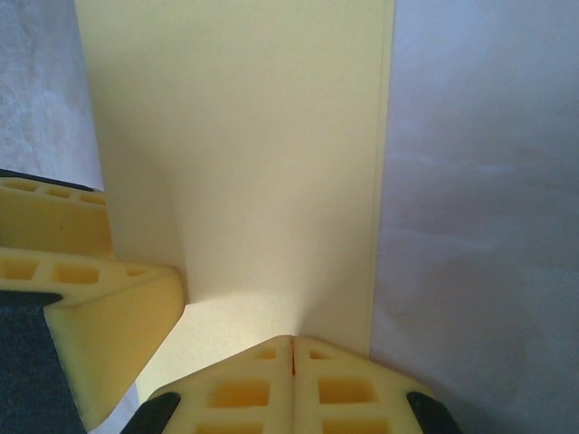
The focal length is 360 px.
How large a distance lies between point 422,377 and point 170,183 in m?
0.083

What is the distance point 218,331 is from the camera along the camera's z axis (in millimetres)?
113

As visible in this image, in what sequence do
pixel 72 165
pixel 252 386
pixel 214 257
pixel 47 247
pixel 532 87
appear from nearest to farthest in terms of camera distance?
pixel 532 87, pixel 252 386, pixel 214 257, pixel 47 247, pixel 72 165

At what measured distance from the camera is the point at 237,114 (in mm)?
86

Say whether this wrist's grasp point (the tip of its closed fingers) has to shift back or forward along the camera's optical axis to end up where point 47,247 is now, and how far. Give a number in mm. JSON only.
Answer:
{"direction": "forward", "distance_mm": 34}

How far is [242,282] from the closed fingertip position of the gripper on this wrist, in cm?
2.4

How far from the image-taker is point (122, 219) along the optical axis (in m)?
0.121

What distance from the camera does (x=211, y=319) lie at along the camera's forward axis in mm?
113

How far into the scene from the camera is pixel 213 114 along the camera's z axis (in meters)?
0.091

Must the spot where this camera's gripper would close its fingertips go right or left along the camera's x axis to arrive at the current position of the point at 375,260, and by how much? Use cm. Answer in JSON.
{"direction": "right", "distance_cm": 1.7}

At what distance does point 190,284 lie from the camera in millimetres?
114

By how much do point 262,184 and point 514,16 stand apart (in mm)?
57

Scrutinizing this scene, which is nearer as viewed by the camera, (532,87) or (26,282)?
(532,87)

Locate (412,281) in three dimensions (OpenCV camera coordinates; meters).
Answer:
(0.024, 0.012, 0.069)

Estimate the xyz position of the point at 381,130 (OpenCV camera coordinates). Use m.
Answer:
(0.017, -0.017, 0.067)

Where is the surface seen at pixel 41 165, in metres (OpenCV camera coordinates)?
(-0.186, -0.041, 0.263)

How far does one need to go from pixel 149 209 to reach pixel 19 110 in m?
0.252

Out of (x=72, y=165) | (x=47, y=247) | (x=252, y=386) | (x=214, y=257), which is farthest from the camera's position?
(x=72, y=165)

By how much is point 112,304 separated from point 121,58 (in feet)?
0.235

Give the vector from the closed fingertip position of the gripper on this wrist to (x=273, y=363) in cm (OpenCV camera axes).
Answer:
(-0.4, -0.5, -1.8)

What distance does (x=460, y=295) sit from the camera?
0.063m

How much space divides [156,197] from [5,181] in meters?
0.061

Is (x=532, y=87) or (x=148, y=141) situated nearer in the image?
(x=532, y=87)

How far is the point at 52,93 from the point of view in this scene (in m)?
0.211

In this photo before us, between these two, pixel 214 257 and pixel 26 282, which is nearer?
pixel 26 282

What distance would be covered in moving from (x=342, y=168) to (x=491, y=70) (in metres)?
0.031

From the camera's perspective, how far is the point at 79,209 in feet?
0.419
